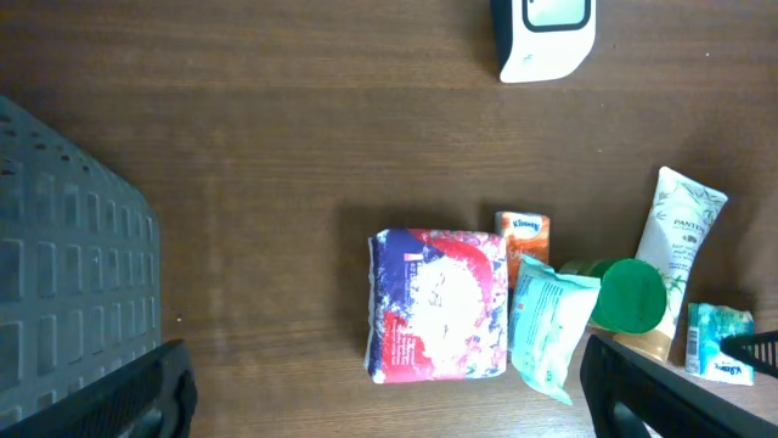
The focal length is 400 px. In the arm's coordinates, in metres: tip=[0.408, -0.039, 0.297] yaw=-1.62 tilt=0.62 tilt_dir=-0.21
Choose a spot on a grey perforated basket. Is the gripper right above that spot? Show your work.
Grey perforated basket: pixel (79, 236)
Going straight down, the gripper lands at: (354, 299)
Error right in the image ≈ -0.176 m
Error up in the image ≈ 0.044 m
Image right, in the arm's axes = (cos(yaw), sin(yaw)) = (cos(-1.62), sin(-1.62)) = (-0.049, -0.999)
Image up, in the arm's axes = (-sin(yaw), cos(yaw)) = (0.999, -0.049)
Move = error right × image right + error up × image up = -0.176 × (-0.049, -0.999) + 0.044 × (0.999, -0.049) = (0.053, 0.174) m
Target = tip + move = (0.408, -0.039) + (0.053, 0.174) = (0.461, 0.135) m
Length of the move = √(0.053² + 0.174²) = 0.182 m
Lined up (within 0.02 m)? 0.182 ≥ 0.02, so no
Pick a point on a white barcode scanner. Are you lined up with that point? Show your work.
White barcode scanner: pixel (543, 28)
Going straight down, the gripper lands at: (354, 299)
Error right in the image ≈ 0.178 m
Error up in the image ≈ 0.266 m
Image right, in the arm's axes = (cos(yaw), sin(yaw)) = (cos(-1.62), sin(-1.62)) = (-0.049, -0.999)
Image up, in the arm's axes = (-sin(yaw), cos(yaw)) = (0.999, -0.049)
Move = error right × image right + error up × image up = 0.178 × (-0.049, -0.999) + 0.266 × (0.999, -0.049) = (0.257, -0.191) m
Target = tip + move = (0.408, -0.039) + (0.257, -0.191) = (0.665, -0.230) m
Length of the move = √(0.257² + (-0.191)²) = 0.320 m
Lined up (within 0.02 m)? 0.320 ≥ 0.02, so no
